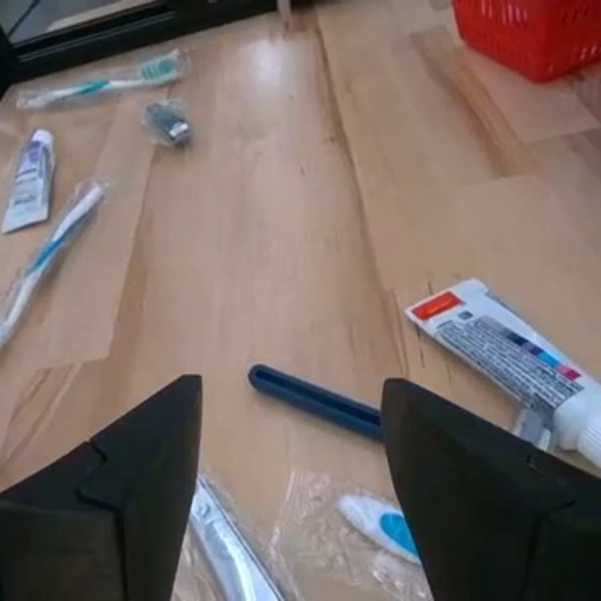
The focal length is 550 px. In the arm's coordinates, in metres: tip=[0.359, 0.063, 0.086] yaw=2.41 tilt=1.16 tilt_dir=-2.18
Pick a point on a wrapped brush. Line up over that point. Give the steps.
Wrapped brush: at (379, 526)
Spot straight below the gripper: (363, 568)
Gap right in the image ≈ 0.007 m
Gap up in the image ≈ 0.012 m
Image right, in the arm's axes = (cos(yaw), sin(yaw)) = (cos(2.41), sin(2.41)) = (-0.744, 0.668)
Image up, in the arm's axes = (-sin(yaw), cos(yaw)) = (-0.668, -0.744)
Move = gap right × image right + gap up × image up = 0.007 × (-0.744, 0.668) + 0.012 × (-0.668, -0.744) = (-0.013, -0.004) m
New position = tip + move = (0.359, 0.063) + (-0.013, -0.004) = (0.346, 0.059) m
Distance to move = √((-0.013)² + (-0.004)²) = 0.014 m
Lined up before moving (within 0.02 m)? 0.014 < 0.02, so yes
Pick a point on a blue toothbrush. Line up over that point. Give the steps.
Blue toothbrush: at (316, 403)
Spot straight below the gripper: (363, 568)
Gap right in the image ≈ -0.009 m
Gap up in the image ≈ 0.061 m
Image right, in the arm's axes = (cos(yaw), sin(yaw)) = (cos(2.41), sin(2.41)) = (-0.744, 0.668)
Image up, in the arm's axes = (-sin(yaw), cos(yaw)) = (-0.668, -0.744)
Move = gap right × image right + gap up × image up = -0.009 × (-0.744, 0.668) + 0.061 × (-0.668, -0.744) = (-0.034, -0.051) m
New position = tip + move = (0.359, 0.063) + (-0.034, -0.051) = (0.325, 0.012) m
Distance to move = √((-0.034)² + (-0.051)²) = 0.061 m
Lined up before moving (within 0.02 m)? 0.061 ≥ 0.02, so no
